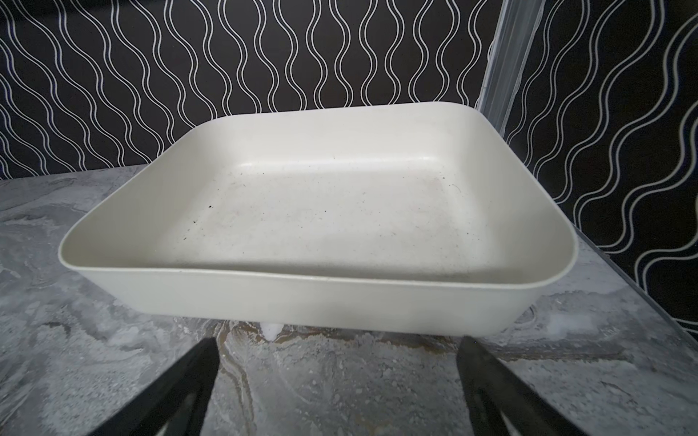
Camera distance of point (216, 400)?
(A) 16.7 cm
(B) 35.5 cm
A
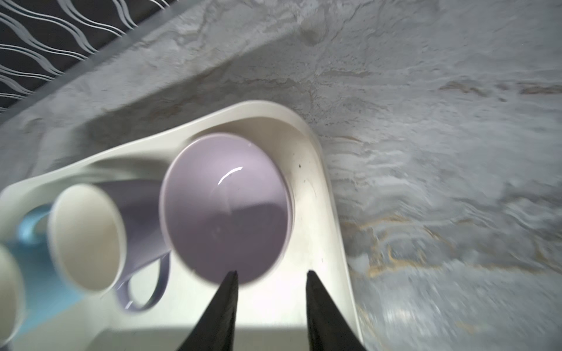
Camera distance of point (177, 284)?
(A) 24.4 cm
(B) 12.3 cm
A
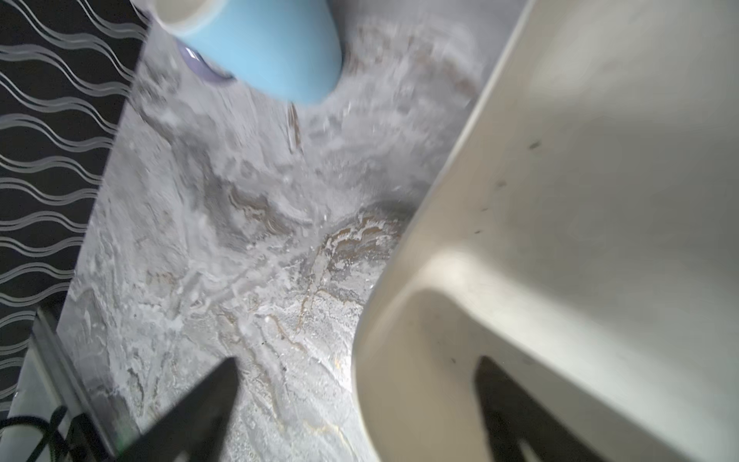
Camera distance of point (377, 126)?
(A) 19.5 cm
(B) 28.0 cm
A
